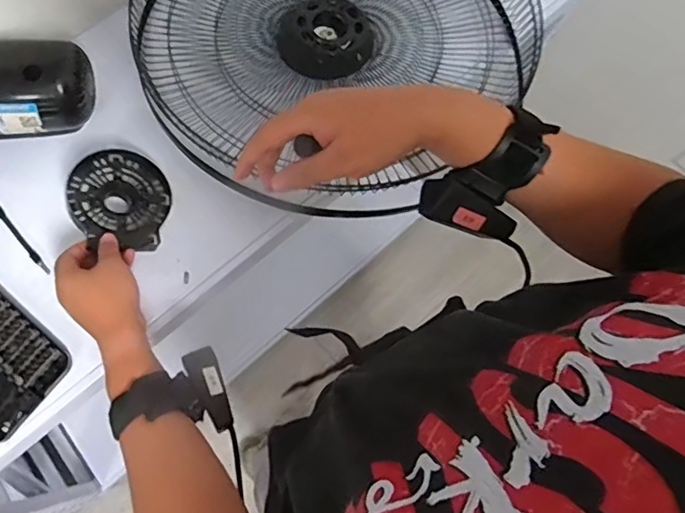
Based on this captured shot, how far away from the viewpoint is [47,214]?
0.60 metres

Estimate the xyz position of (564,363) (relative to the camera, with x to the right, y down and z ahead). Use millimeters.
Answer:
(109, 53, 305)

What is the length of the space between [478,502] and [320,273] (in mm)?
1072

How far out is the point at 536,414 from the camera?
297mm

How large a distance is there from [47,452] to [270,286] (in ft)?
2.09

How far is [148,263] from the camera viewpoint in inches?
22.80

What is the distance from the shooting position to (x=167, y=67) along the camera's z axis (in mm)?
634

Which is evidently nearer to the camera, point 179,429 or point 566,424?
point 566,424

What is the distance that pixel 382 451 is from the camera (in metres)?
0.36

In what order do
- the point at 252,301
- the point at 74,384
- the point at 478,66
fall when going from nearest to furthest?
the point at 74,384, the point at 478,66, the point at 252,301

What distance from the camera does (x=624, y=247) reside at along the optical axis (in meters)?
0.43

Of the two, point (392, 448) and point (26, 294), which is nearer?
point (392, 448)

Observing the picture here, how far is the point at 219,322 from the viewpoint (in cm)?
125.8

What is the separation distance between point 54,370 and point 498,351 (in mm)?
439

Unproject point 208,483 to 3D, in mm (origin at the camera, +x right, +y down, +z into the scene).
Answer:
(-102, 167, 406)

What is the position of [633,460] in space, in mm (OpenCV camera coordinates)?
(115, 81, 251)

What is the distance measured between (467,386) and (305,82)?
1.511 feet

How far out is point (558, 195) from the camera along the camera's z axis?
422 mm

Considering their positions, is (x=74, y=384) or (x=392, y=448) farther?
(x=74, y=384)

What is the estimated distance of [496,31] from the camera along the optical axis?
71.1 cm

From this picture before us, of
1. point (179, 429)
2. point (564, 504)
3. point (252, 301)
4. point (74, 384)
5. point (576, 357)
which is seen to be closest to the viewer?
point (564, 504)

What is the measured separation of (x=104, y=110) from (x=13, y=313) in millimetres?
275

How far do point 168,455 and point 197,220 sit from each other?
0.935 ft
